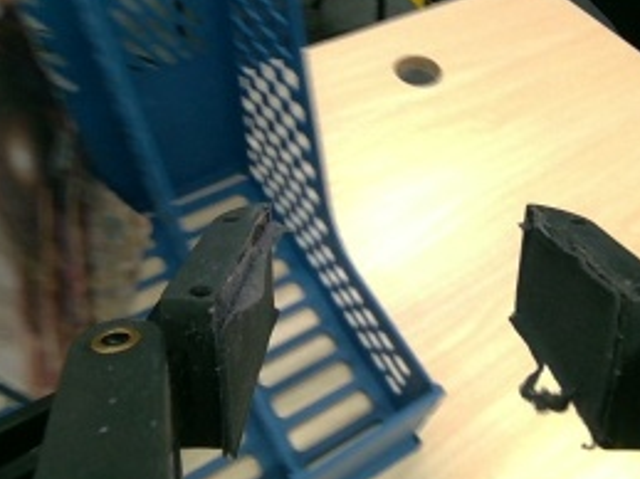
How far is the point at 446,438 from me, looking through this camera (inches)? Answer in JSON.
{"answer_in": 14.0}
What's the depth to the point at 310,6 (inches)? Answer in JSON.
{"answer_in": 65.7}
What's the depth to the point at 317,299 (inches)? Answer in JSON.
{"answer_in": 16.1}
How much distance separates the camera from the point at 468,327 (inches)? Answer in JSON.
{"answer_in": 15.7}
Distance from the point at 446,438 to the point at 638,112 (inches)? Answer in JSON.
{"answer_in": 15.7}
Work out whether the point at 638,112 or the point at 312,346 is the more distant one. Answer in JSON.
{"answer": "point at 638,112"}
